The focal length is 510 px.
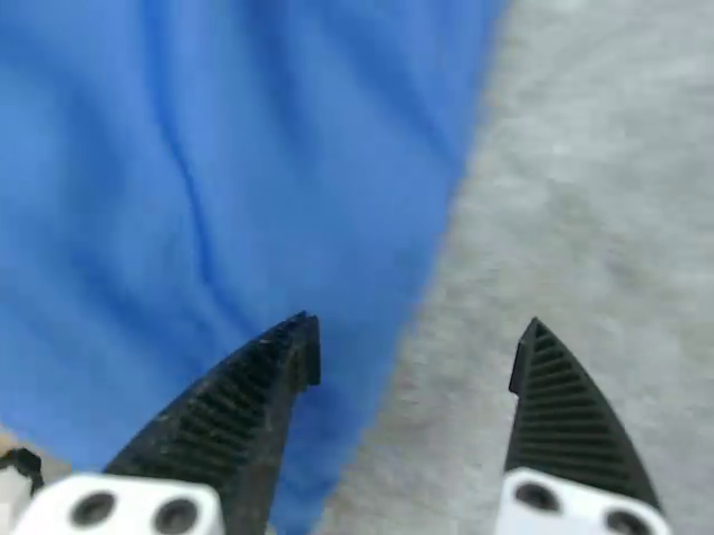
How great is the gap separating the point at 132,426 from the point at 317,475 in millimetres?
72

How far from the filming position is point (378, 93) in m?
0.137

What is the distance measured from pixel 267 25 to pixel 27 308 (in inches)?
4.39

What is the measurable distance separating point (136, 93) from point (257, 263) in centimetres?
5.8

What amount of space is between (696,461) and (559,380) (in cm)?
13.4

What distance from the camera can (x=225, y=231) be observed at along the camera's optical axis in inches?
6.02

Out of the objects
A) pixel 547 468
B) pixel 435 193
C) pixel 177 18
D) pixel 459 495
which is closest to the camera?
pixel 547 468

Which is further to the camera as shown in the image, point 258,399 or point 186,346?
point 186,346

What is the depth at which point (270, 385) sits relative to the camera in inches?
4.19

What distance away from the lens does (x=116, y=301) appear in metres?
0.162

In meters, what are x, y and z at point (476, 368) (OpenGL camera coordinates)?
(0.044, -0.036, -0.175)

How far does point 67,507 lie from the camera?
0.232 feet

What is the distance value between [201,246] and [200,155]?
0.095 feet

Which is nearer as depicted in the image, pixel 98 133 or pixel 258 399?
pixel 258 399

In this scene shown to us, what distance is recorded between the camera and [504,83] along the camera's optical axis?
13.5 centimetres

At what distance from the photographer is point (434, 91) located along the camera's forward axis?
0.136 m

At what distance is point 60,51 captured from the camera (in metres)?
0.135

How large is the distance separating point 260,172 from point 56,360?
8.8 cm

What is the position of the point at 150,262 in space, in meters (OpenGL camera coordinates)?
(-0.063, 0.000, -0.160)

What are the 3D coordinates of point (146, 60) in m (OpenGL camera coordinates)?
(-0.053, 0.053, -0.134)

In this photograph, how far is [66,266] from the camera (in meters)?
0.157

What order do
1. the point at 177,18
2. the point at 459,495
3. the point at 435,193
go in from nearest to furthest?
the point at 177,18, the point at 435,193, the point at 459,495

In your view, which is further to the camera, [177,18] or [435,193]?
[435,193]
